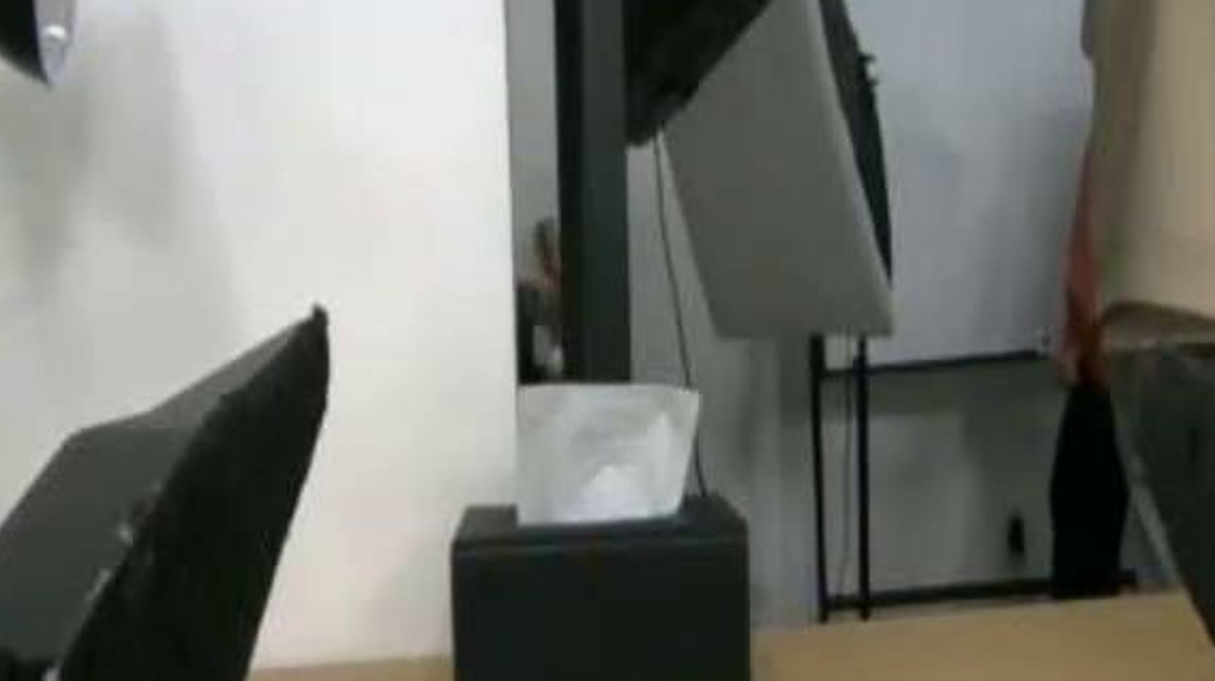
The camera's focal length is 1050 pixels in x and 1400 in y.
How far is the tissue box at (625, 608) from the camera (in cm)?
70.6
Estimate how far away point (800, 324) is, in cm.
210.3
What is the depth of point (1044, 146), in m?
3.156
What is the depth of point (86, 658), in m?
0.079
